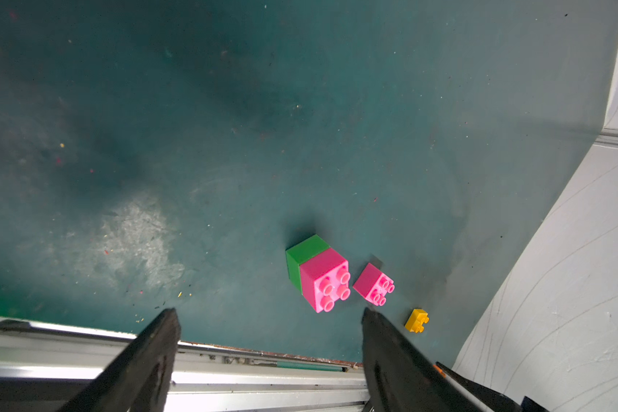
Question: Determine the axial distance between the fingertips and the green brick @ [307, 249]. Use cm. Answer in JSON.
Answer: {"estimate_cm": 9}

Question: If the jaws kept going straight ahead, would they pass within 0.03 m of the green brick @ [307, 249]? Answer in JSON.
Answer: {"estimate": false}

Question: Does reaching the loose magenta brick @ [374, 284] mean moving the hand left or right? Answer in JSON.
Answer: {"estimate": "right"}

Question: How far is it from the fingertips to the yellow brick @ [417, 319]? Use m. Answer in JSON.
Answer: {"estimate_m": 0.38}

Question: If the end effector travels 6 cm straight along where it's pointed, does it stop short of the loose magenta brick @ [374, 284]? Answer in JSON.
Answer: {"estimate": true}

